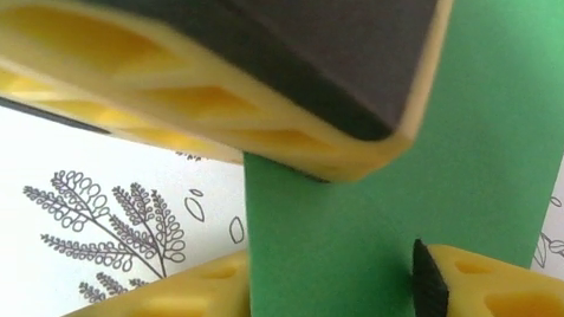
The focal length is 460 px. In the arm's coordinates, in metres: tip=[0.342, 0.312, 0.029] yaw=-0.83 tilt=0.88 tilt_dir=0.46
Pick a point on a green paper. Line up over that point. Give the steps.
Green paper: at (433, 140)
Where the gripper would land: (347, 267)
Error right in the image ≈ 0.023 m
Error up in the image ≈ 0.029 m
Image right, in the arm's axes = (cos(yaw), sin(yaw)) = (cos(-0.83), sin(-0.83)) = (0.675, -0.738)
Image up, in the arm's axes = (-sin(yaw), cos(yaw)) = (0.738, 0.675)
Move = error right × image right + error up × image up = 0.023 × (0.675, -0.738) + 0.029 × (0.738, 0.675) = (0.037, 0.003) m
New position = tip + move = (0.342, 0.312) + (0.037, 0.003) = (0.379, 0.315) m
Distance to move = √(0.037² + 0.003²) = 0.037 m
Lined up already (within 0.02 m)? 0.037 ≥ 0.02, so no
